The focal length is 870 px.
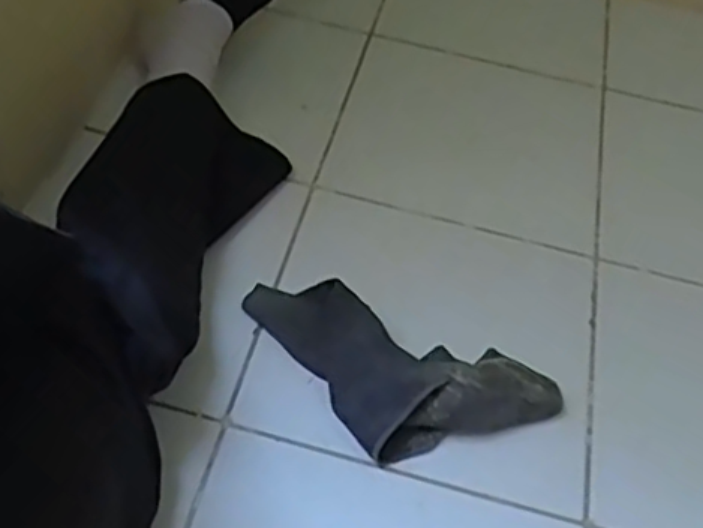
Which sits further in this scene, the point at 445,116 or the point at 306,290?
the point at 445,116

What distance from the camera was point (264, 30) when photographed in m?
1.01

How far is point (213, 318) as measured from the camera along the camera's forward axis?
0.78 m

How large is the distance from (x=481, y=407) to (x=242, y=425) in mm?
201

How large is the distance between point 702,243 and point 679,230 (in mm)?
27

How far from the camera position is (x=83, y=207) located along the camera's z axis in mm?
769

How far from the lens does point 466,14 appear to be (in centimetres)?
115.5

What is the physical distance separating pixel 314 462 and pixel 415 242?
0.27 metres

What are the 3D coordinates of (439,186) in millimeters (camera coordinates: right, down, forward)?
(95, -83, 943)

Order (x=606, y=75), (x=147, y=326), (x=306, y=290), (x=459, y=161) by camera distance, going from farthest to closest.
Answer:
(x=606, y=75), (x=459, y=161), (x=306, y=290), (x=147, y=326)

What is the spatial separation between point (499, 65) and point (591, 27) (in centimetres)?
16.5

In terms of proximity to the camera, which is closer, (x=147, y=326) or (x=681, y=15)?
(x=147, y=326)

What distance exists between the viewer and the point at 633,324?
835 mm

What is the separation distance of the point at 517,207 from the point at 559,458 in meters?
0.30

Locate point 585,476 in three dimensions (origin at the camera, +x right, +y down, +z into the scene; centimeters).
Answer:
(19.2, 17.5, 72.6)

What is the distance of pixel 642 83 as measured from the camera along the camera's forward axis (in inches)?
43.82

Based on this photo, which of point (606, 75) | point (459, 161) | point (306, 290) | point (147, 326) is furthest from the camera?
point (606, 75)

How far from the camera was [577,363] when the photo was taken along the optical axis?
80.4cm

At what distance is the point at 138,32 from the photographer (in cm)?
103.9

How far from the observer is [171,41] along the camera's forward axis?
0.92 meters

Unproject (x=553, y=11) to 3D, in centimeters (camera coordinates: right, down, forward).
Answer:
(27.2, -34.0, 118.2)

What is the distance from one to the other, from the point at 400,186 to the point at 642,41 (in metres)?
0.45

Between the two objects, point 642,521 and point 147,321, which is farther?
point 642,521
